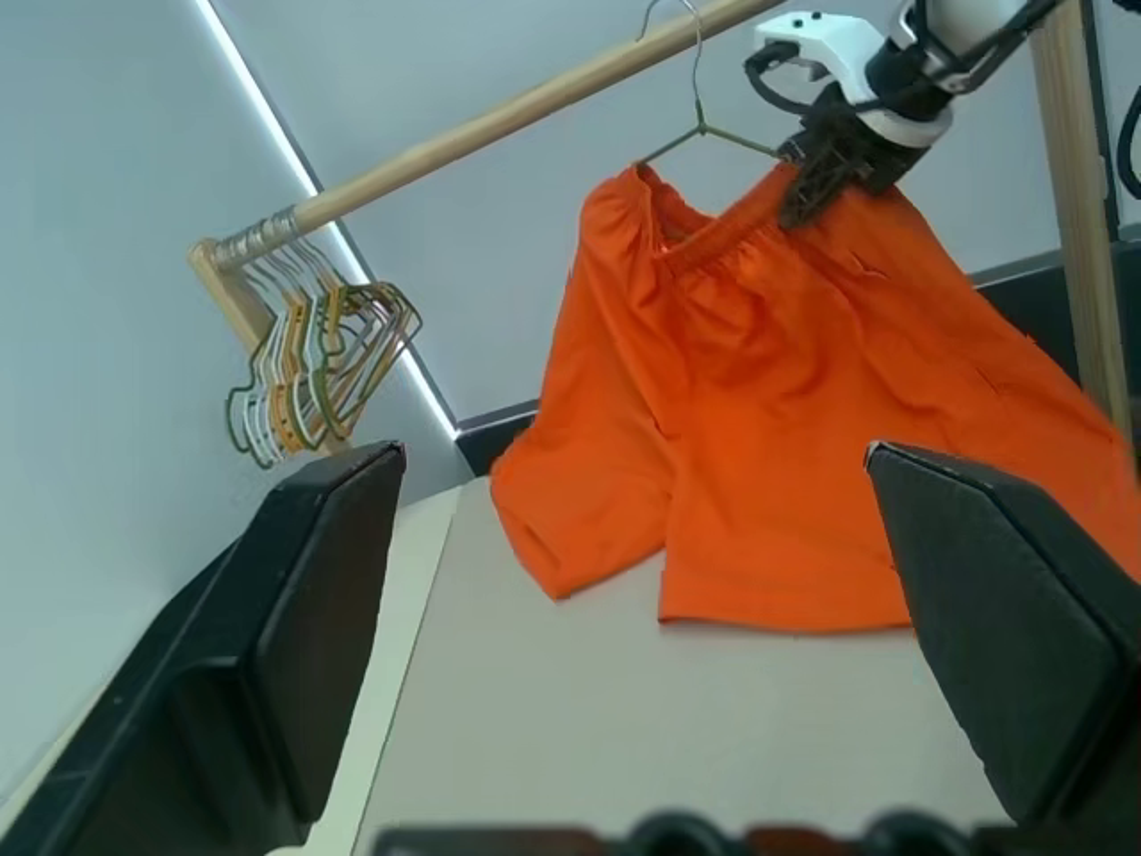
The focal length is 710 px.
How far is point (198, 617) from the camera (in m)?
0.064
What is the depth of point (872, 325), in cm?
48.6
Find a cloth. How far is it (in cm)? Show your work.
Location: (735, 355)
Opposite edges: (541, 398), (1084, 398)
Size in the image = 1084 − 541 = 543 px
Actual size ≈ 38.0 cm
Distance = focal length × actual size / size in the image = 710 × 38.0 / 543 = 49.7 cm
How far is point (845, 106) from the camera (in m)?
0.401
